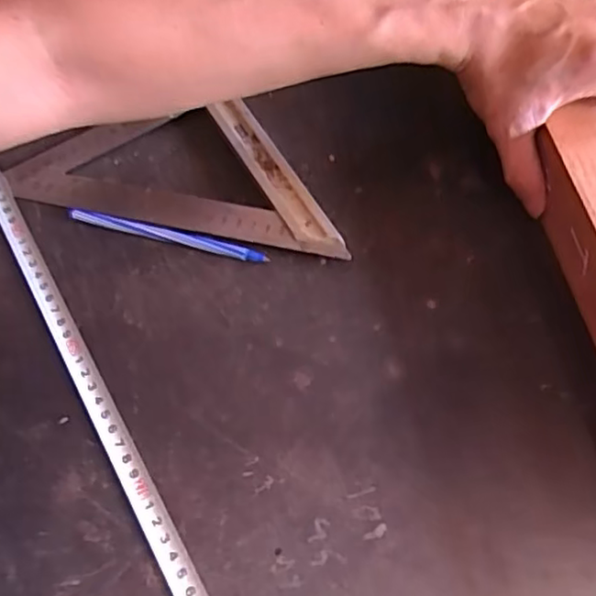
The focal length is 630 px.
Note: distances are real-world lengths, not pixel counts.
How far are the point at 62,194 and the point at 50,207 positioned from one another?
0.043ft

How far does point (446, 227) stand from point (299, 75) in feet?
0.439

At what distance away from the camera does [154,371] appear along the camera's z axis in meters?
0.374

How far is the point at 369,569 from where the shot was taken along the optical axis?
32.4 centimetres

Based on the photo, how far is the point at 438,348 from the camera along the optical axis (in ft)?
1.223

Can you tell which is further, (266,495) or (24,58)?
(266,495)

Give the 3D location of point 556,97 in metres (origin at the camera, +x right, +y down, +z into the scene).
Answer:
(0.151, -0.117, 0.368)

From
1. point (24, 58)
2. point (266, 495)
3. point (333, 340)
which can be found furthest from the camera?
point (333, 340)

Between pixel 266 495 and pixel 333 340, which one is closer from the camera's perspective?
pixel 266 495

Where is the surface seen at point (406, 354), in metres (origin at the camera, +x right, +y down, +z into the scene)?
(0.064, 0.033, 0.372)

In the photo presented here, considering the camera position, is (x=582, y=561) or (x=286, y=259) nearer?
(x=582, y=561)

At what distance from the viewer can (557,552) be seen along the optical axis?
0.322 m

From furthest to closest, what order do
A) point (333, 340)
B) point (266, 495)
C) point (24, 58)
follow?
point (333, 340) → point (266, 495) → point (24, 58)

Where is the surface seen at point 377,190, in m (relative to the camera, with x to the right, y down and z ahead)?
(0.054, -0.073, 0.429)

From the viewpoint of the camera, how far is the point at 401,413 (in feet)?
1.168

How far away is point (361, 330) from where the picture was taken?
0.378 metres

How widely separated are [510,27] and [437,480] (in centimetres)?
26.0

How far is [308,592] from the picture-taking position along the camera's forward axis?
1.051ft

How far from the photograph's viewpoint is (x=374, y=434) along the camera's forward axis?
35.2cm

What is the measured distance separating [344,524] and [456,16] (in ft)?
0.956

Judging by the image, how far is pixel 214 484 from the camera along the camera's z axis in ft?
1.136

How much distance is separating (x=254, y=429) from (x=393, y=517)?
0.293ft

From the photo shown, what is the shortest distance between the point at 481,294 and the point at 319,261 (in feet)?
0.337
